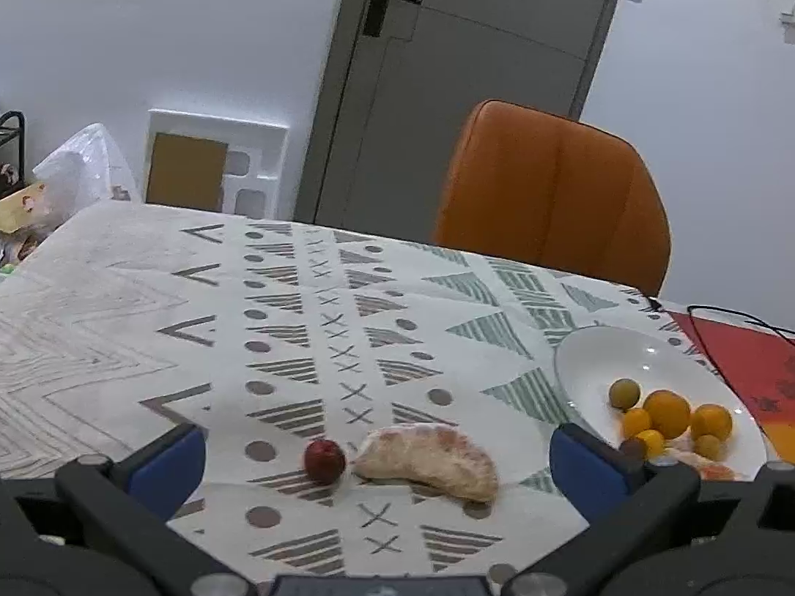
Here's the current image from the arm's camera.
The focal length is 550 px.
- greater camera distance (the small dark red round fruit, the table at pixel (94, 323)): the table
